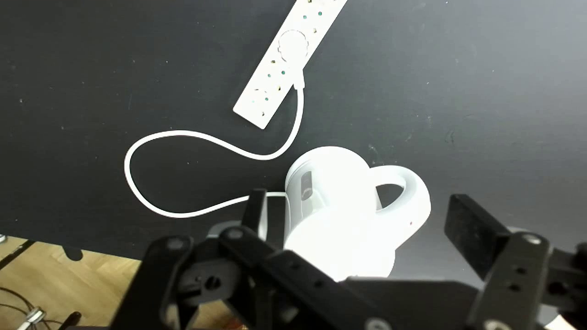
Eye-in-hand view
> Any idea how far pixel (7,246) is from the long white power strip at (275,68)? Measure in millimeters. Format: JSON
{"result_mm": 1702}
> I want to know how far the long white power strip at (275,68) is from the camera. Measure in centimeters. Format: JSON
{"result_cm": 43.7}
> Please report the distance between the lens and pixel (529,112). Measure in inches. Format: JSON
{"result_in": 18.7}
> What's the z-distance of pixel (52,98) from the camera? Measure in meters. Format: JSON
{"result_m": 0.485}
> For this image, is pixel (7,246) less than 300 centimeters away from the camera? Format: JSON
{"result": true}
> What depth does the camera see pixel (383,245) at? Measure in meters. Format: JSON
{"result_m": 0.354}
